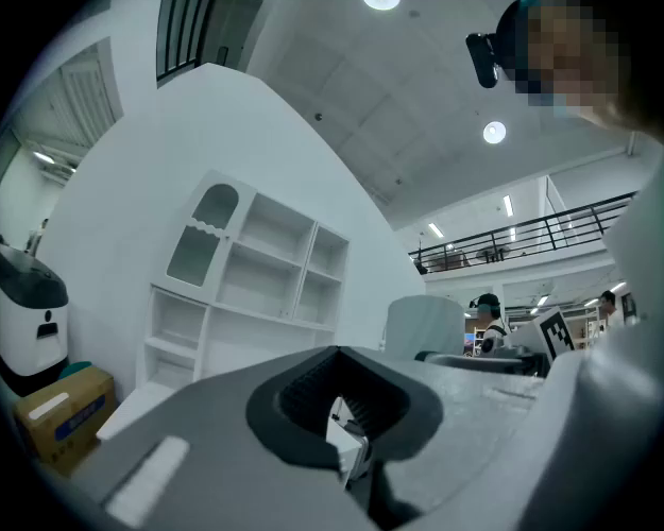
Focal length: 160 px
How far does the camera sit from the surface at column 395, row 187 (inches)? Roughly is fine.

Estimated at 177 in.

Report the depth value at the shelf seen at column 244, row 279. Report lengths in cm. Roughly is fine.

Somewhere near 91 cm.

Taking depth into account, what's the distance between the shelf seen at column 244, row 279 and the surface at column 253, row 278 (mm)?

53 mm

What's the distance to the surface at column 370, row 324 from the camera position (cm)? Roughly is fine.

I'd say 144 cm.

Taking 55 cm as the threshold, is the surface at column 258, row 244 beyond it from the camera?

Yes.

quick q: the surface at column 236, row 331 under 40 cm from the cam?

No.

